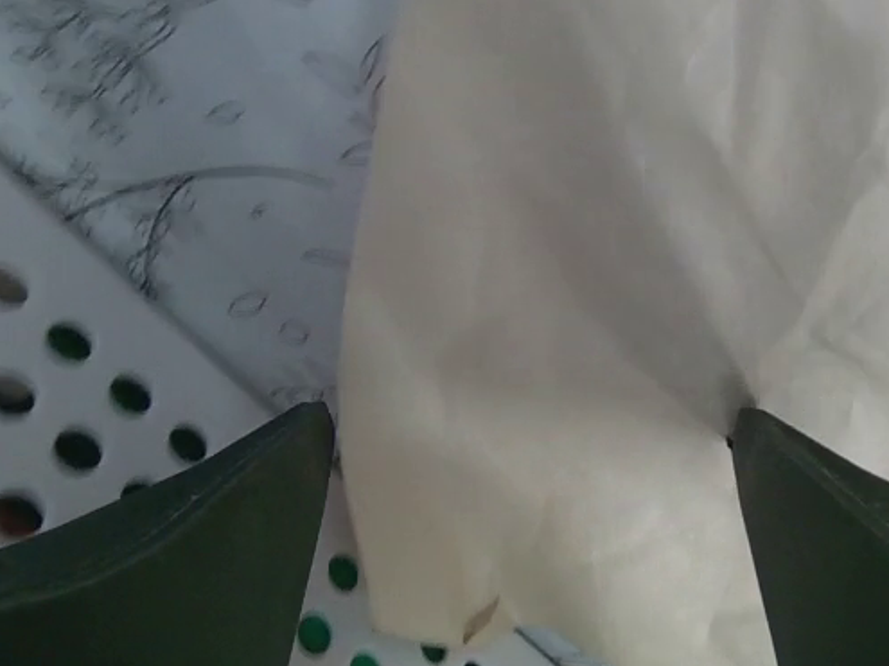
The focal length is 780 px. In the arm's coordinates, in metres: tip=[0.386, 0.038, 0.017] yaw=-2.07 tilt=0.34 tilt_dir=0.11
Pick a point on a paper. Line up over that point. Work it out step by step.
Paper: pixel (843, 142)
Where the gripper would land: (547, 384)
Offset right in the picture: about 0.045 m
Offset up in the picture: about 0.057 m
Picture right, in the arm's axes = (cos(yaw), sin(yaw)) = (cos(-2.07), sin(-2.07)) = (-0.479, -0.878)
Picture up, in the arm's axes = (-sin(yaw), cos(yaw)) = (0.878, -0.479)
Move = offset right * picture right + offset up * picture up = 0.045 * (-0.479, -0.878) + 0.057 * (0.878, -0.479) = (0.028, -0.067) m
Goal = tip + move = (0.386, 0.038) + (0.028, -0.067) = (0.414, -0.029) m
Length of the move = sqrt(0.028^2 + (-0.067)^2) = 0.073 m
Lined up already (within 0.02 m)? 0.073 >= 0.02, so no
